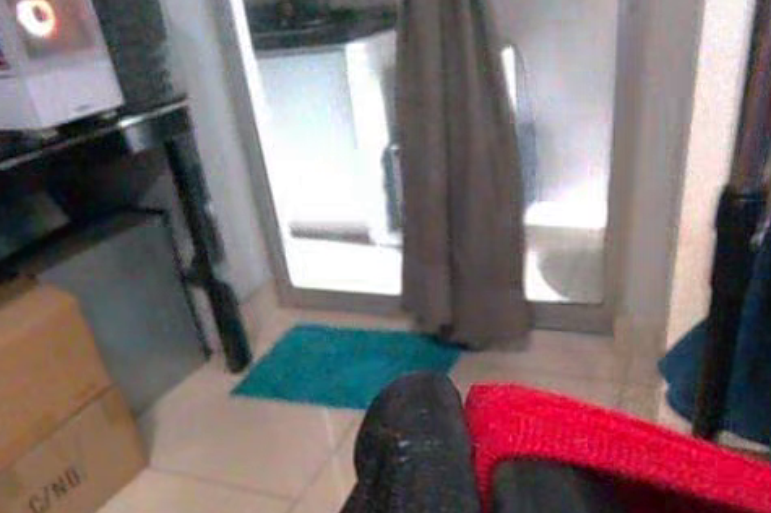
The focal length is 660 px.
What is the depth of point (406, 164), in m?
1.391
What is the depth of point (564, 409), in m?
0.078
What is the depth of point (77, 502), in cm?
129.7
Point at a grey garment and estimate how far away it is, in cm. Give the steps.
Location: (461, 166)
Opposite edges: (401, 160), (517, 153)
Span in pixels = sqrt((517 - 401)^2 + (160 - 153)^2) = 116 px
Real span: about 24.3 cm
Distance = focal length * real span / span in pixels = 660 * 24.3 / 116 = 138.3 cm
